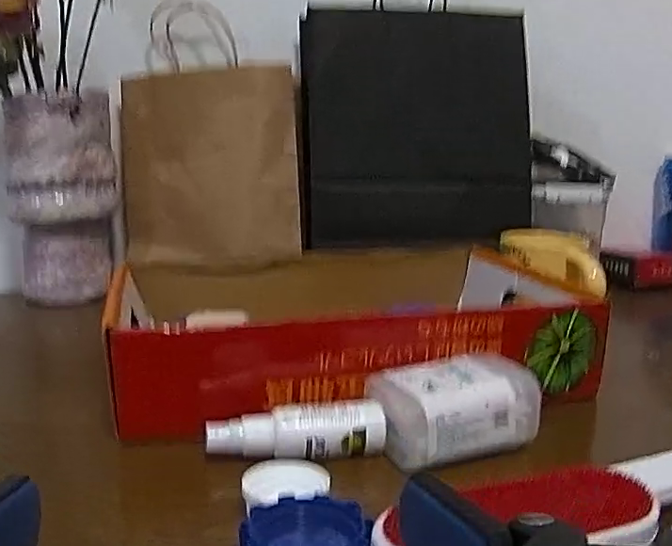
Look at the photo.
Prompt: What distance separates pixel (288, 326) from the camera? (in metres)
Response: around 0.39 metres

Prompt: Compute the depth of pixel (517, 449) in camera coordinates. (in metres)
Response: around 0.38 metres

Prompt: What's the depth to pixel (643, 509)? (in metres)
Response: around 0.26 metres

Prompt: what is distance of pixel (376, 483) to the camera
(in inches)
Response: around 14 inches

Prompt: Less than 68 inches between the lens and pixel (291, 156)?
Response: yes

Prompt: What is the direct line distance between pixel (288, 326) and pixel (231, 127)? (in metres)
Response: around 0.44 metres

